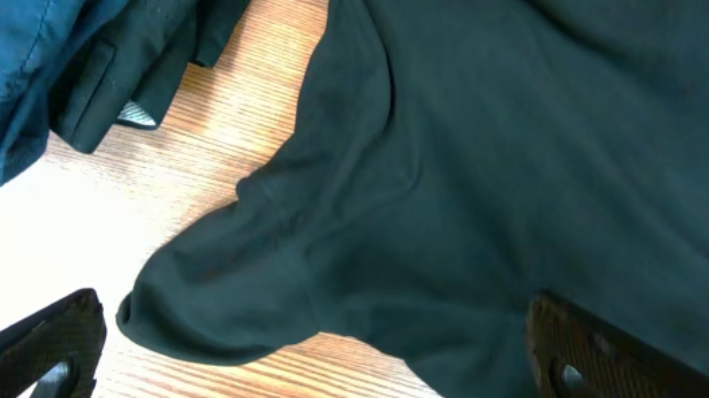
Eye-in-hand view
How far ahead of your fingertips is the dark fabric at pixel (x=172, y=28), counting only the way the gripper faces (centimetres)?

About 14.6 centimetres, forward only.

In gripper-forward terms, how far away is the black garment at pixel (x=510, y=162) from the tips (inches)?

Still 7.2 inches.

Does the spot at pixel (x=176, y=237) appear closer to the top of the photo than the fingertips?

Yes.

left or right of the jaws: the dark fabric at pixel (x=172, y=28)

Left!

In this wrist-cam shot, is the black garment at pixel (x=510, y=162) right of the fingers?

Yes

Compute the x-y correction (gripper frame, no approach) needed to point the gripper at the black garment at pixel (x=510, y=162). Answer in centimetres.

It's 12.5 centimetres to the right and 5.6 centimetres down.

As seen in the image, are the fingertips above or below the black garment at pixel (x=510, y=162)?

The fingertips appear below the black garment at pixel (x=510, y=162) in the image.

